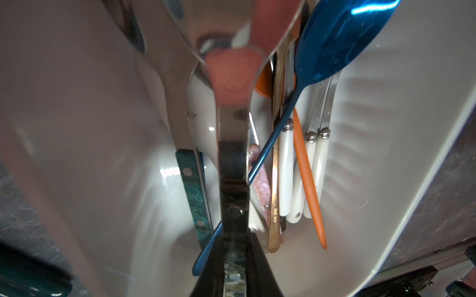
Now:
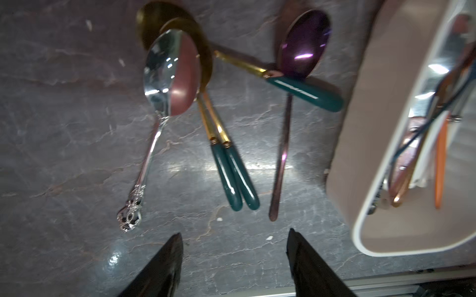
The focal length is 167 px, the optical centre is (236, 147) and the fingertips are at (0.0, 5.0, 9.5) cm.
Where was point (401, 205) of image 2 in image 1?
[279, 249]
